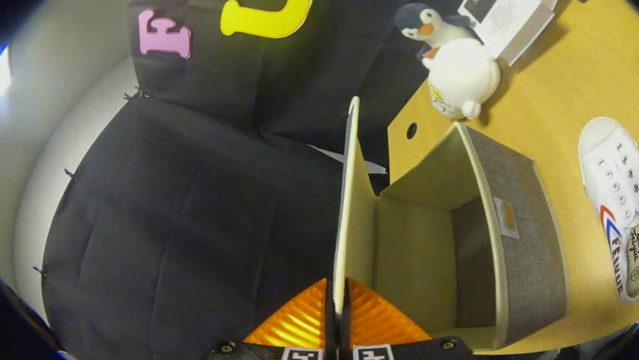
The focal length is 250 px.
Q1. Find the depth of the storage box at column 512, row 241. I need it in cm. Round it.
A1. About 16 cm from the camera.

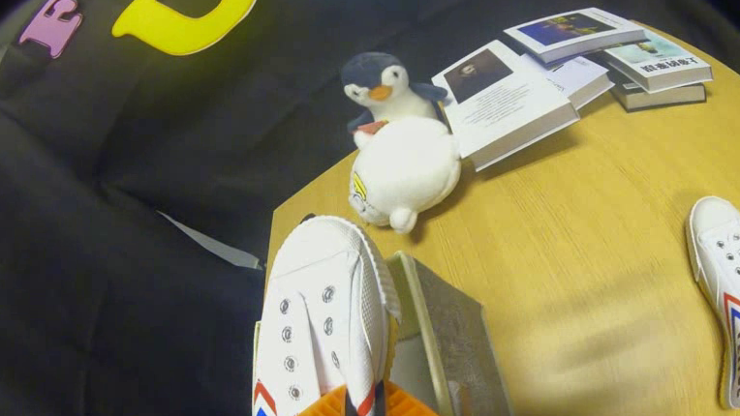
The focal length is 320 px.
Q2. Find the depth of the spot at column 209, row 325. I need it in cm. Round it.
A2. About 78 cm from the camera.

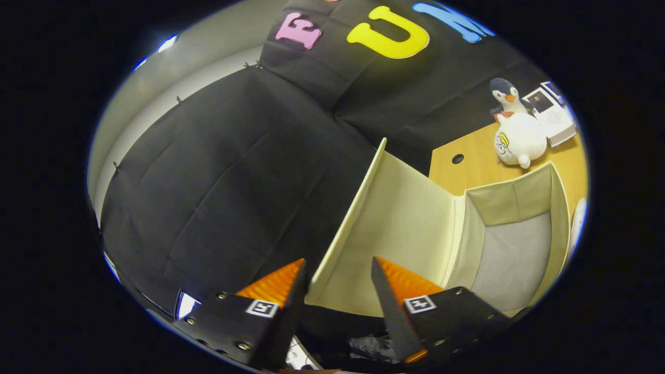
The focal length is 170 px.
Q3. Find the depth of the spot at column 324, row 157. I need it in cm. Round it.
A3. About 82 cm from the camera.

